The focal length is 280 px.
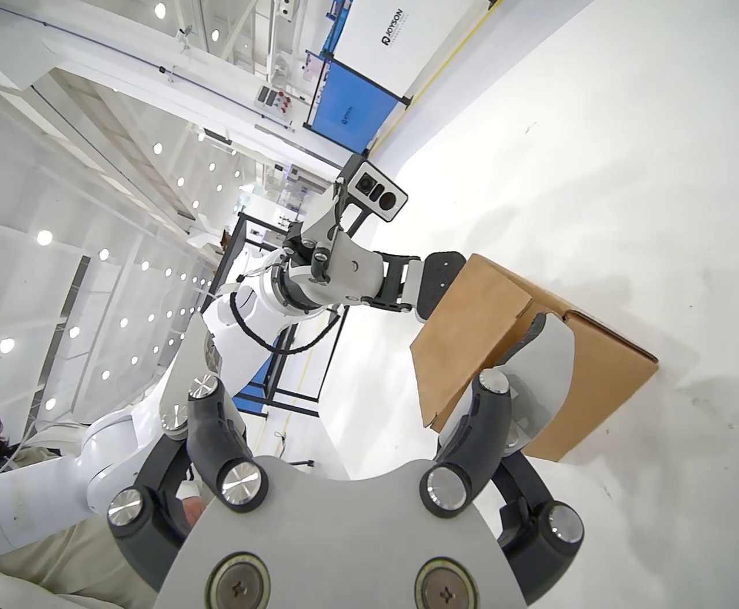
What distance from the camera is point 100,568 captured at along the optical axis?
1.595 feet

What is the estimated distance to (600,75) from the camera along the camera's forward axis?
20.9cm

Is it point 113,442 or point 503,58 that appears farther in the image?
point 503,58

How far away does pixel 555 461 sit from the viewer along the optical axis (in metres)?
0.157

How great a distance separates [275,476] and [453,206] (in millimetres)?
377

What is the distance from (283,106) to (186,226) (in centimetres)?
288.3

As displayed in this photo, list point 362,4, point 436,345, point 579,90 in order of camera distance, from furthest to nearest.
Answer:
point 362,4 > point 579,90 > point 436,345

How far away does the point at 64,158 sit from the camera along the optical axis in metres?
2.978

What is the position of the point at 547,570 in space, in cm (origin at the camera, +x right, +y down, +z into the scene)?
(4.3, 5.9, 5.7)

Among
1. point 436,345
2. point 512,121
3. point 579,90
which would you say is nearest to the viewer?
point 436,345

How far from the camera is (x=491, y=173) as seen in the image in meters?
0.312

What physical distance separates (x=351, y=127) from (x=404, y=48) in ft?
3.613

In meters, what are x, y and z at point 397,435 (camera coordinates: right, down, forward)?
(0.047, 0.148, 0.313)

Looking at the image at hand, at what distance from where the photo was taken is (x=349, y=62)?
2828 mm

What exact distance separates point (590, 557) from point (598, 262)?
0.168m

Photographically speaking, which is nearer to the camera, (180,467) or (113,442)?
(180,467)

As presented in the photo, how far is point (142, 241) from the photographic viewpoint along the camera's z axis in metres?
4.548

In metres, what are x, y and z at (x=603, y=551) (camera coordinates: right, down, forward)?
(0.124, 0.122, 0.123)

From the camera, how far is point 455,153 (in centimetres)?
40.9

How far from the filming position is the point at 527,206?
0.811 ft

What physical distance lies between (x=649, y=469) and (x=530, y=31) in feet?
7.589

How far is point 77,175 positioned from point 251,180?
2.376m

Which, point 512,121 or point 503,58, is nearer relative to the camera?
point 512,121
